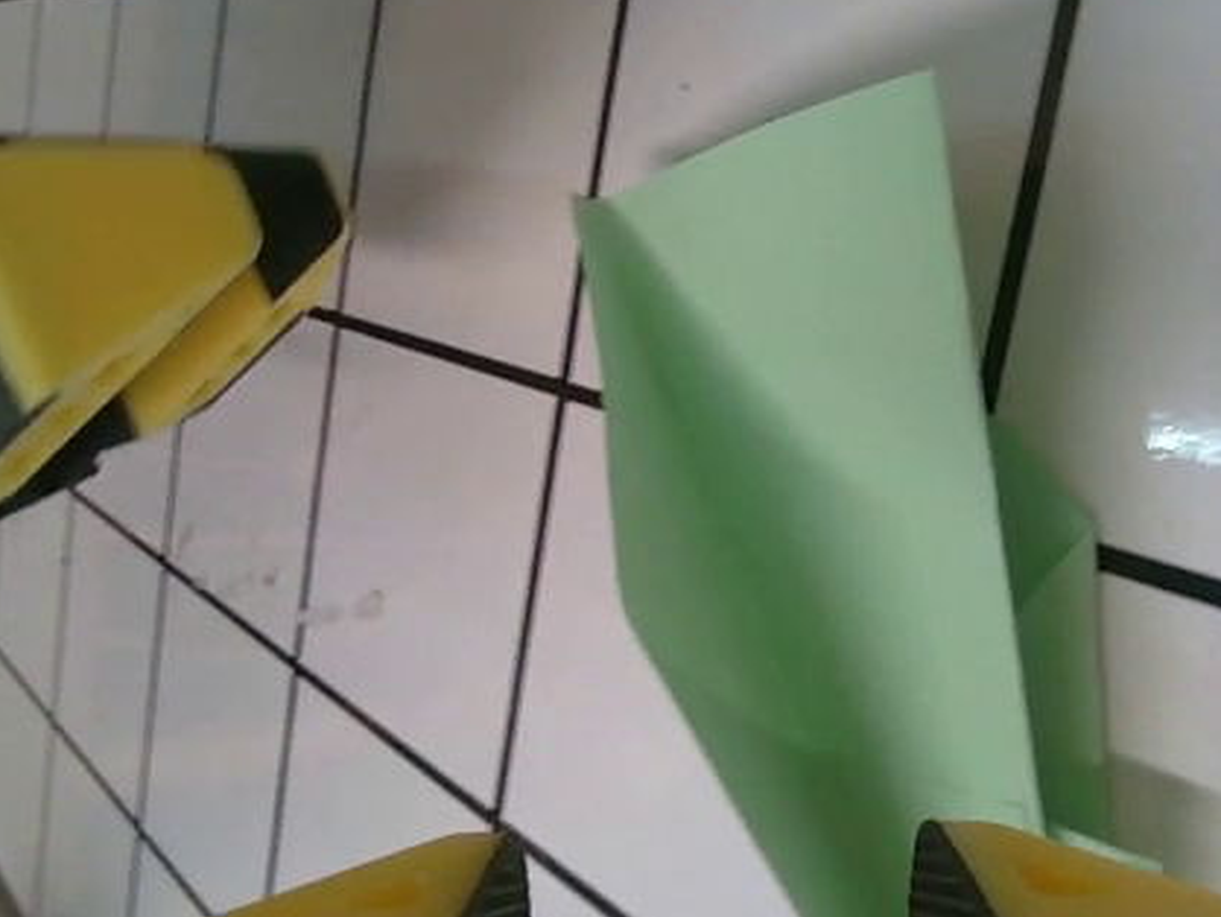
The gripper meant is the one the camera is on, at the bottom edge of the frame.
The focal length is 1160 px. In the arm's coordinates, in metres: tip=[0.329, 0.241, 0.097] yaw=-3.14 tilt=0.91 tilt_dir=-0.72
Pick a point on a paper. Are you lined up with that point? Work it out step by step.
Paper: pixel (807, 509)
Where the gripper would land, going straight down: (1168, 746)
Offset right in the image ≈ -0.052 m
Offset up in the image ≈ 0.034 m
Image right, in the arm's axes = (cos(yaw), sin(yaw)) = (cos(-3.14), sin(-3.14)) = (-1.000, -0.002)
Image up, in the arm's axes = (-sin(yaw), cos(yaw)) = (0.002, -1.000)
Move = offset right × image right + offset up × image up = -0.052 × (-1.000, -0.002) + 0.034 × (0.002, -1.000) = (0.052, -0.034) m
Target = tip + move = (0.329, 0.241) + (0.052, -0.034) = (0.381, 0.207) m
Length of the move = √(0.052² + (-0.034)²) = 0.062 m
Lined up (within 0.02 m)? 0.062 ≥ 0.02, so no
